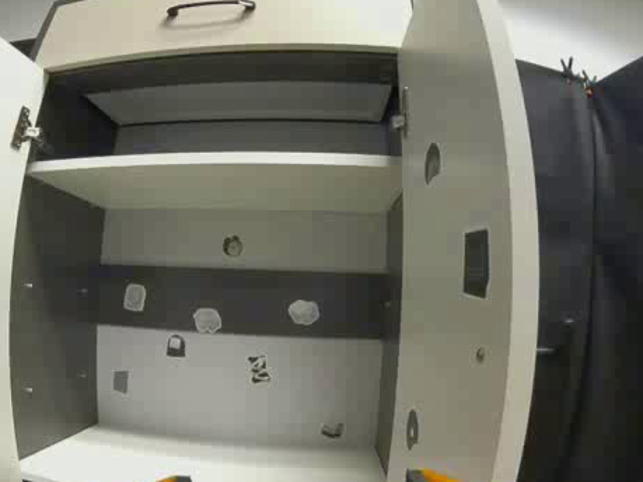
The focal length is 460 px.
I'd like the distance from the camera to the spot at <461, 205>. Give it in metres. 0.293 meters.
Find out if the spot at <70, 163> is farther than 0.2 meters from the camera Yes.
Give the 3D distance separating the spot at <461, 205> and the spot at <362, 390>. Give it in metres. 0.519 meters.
How far back from the lens is the spot at <362, 390>, in metres? 0.710 meters.
Could you estimate how far the spot at <411, 454> is from the camera, in metres? 0.346 meters.
